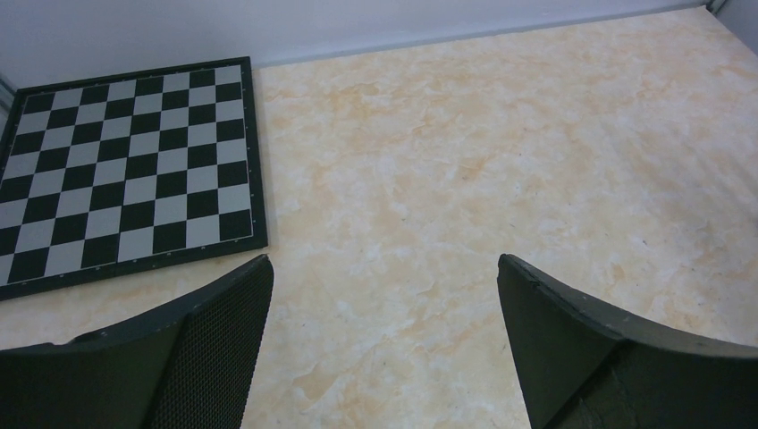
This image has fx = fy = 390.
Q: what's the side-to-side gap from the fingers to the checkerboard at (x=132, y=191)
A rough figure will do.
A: Left: 0.30 m.
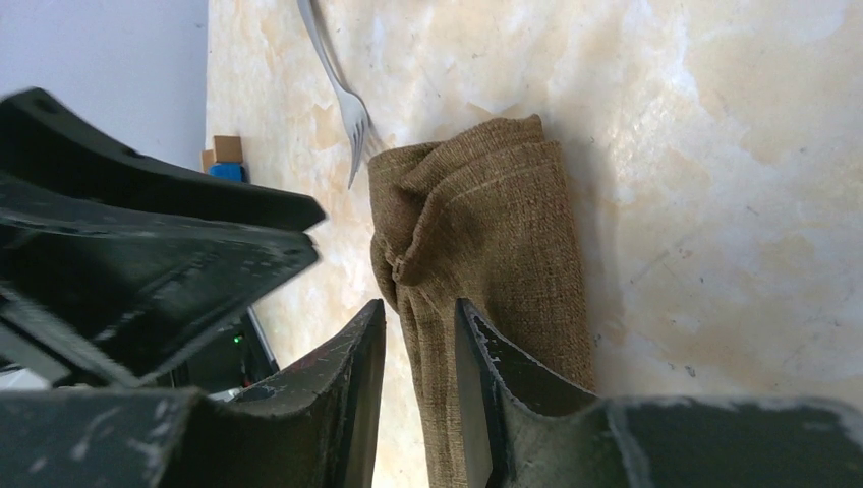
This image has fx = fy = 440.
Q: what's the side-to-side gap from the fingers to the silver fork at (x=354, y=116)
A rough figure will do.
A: Left: 0.04 m.
